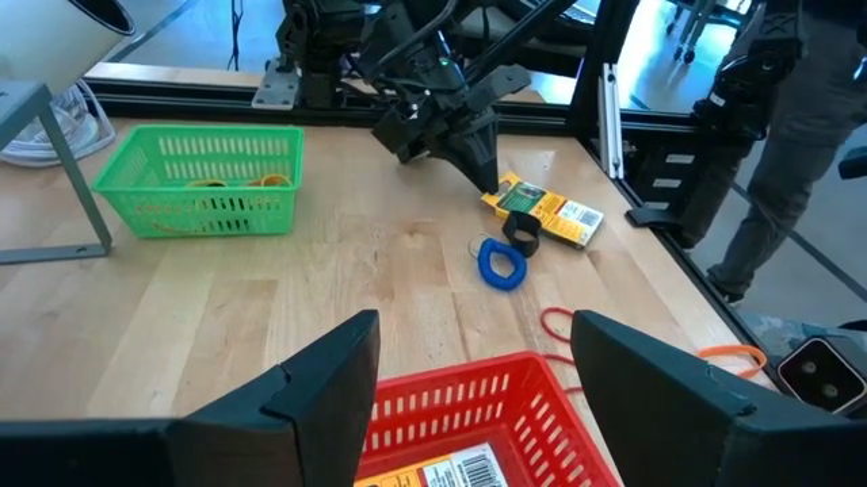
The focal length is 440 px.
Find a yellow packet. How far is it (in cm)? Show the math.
Pixel: (571, 221)
Edges: (499, 191), (593, 234)
Size in pixels = √((593 − 499)² + (234 − 191)²) = 103 px
Actual size ≈ 10.5 cm
Depth = focal length × actual size ÷ size in pixels = 440 × 10.5 ÷ 103 = 44.9 cm
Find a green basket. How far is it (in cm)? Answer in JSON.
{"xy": [170, 156], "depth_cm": 42.3}
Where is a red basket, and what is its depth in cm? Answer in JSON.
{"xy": [492, 401], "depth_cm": 25.7}
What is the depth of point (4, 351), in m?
0.28
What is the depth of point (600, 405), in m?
0.09
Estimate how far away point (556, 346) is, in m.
0.33
